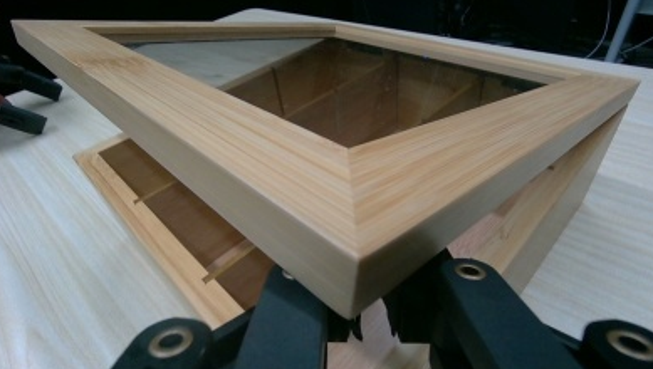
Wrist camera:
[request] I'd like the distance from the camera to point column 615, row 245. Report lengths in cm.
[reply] 21.6
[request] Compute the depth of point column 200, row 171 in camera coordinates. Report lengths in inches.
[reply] 3.3
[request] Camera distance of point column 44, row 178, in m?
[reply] 0.351
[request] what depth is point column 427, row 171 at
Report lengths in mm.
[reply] 79
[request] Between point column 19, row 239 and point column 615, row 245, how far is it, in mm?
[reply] 422
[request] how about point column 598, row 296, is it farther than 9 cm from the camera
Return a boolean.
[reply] true
